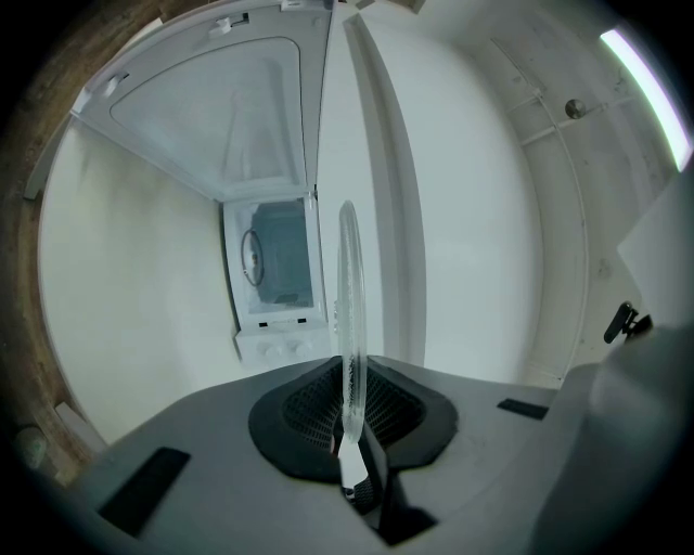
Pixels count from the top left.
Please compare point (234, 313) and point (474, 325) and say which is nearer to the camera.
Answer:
Point (234, 313).
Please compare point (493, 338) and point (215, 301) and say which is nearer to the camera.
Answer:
Point (215, 301).
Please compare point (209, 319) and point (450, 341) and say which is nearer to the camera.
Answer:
Point (209, 319).
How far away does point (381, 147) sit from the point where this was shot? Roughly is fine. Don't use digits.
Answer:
Seventy-nine centimetres.
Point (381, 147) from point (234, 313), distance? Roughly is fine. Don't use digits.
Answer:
One hundred seven centimetres.
